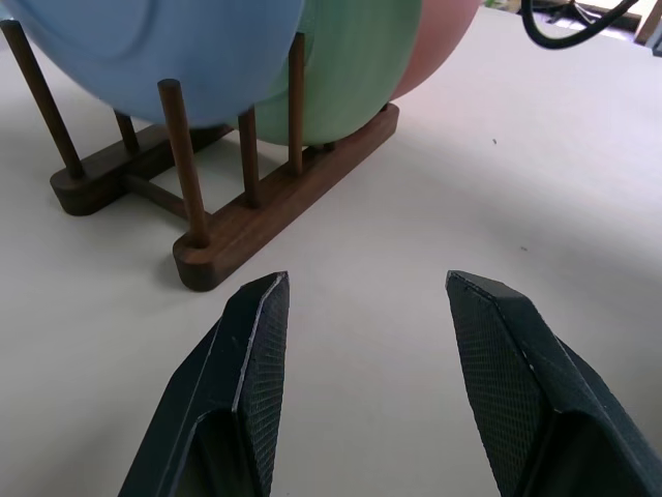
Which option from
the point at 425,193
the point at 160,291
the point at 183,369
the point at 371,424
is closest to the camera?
the point at 183,369

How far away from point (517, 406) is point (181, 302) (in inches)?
6.04

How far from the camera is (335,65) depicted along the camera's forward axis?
0.630 ft

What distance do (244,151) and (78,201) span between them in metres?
0.10

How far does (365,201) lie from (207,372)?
0.634 ft

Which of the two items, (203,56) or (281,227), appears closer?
(203,56)

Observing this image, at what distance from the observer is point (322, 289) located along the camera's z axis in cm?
19.7

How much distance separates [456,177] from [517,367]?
22.5 centimetres

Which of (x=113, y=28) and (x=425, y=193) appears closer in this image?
(x=113, y=28)

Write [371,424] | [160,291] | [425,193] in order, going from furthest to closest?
[425,193] > [160,291] > [371,424]

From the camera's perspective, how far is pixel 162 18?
0.14m

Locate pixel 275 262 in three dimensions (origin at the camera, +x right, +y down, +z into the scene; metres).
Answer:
(-0.028, 0.006, 0.206)

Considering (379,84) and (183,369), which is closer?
(183,369)

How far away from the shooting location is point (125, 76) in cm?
16.4

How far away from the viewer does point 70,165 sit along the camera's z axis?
215mm

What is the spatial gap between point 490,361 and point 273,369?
4.2 cm

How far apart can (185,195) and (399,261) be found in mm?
110

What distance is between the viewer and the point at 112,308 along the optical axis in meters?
0.18

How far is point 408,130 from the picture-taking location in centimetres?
31.4

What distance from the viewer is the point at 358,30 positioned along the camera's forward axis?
0.18m

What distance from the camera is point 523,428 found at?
0.212 feet

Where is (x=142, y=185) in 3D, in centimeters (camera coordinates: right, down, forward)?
(-10.7, -3.6, 23.0)

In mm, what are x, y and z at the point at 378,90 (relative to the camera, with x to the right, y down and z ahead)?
(24, -82, 209)
